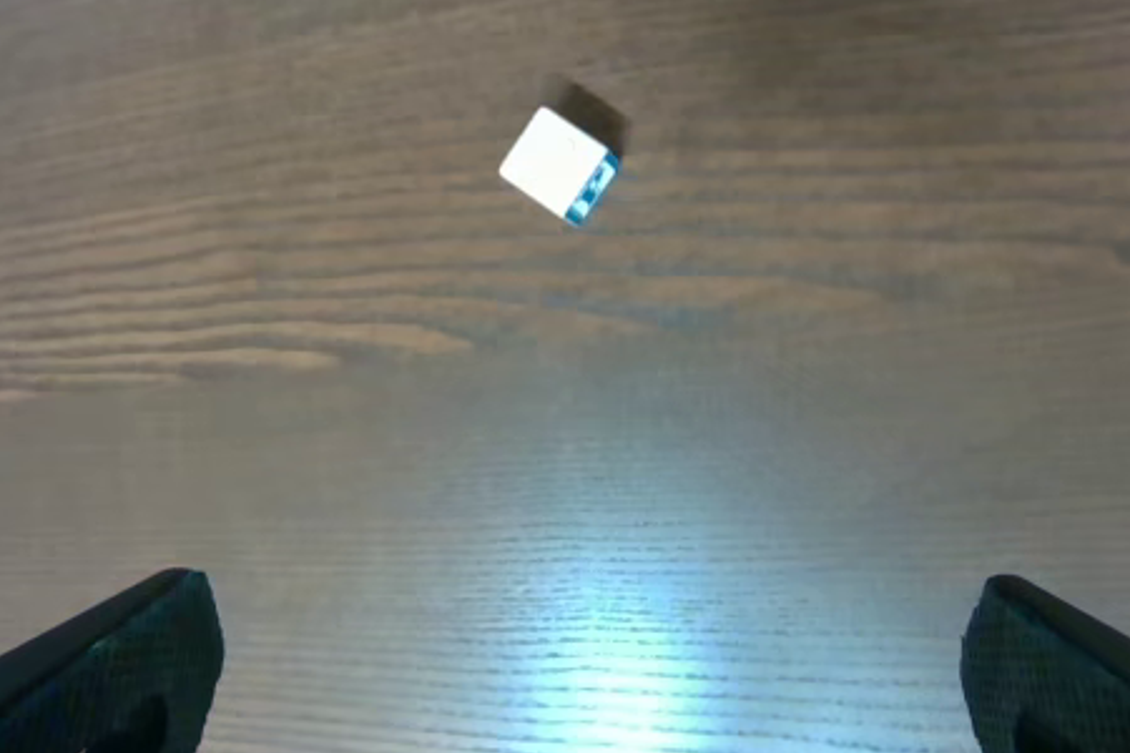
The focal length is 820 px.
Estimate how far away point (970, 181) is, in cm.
29.6
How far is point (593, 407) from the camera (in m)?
0.325
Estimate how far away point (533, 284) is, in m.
0.330
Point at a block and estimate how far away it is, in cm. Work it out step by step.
Location: (558, 164)
Opposite edges: (518, 138), (601, 194)
Apparent size = √((601 − 518)² + (194 − 138)²) = 100 px
Actual size ≈ 3.7 cm
Distance from the camera = focal length × actual size ÷ apparent size = 820 × 3.7 ÷ 100 = 30.3 cm
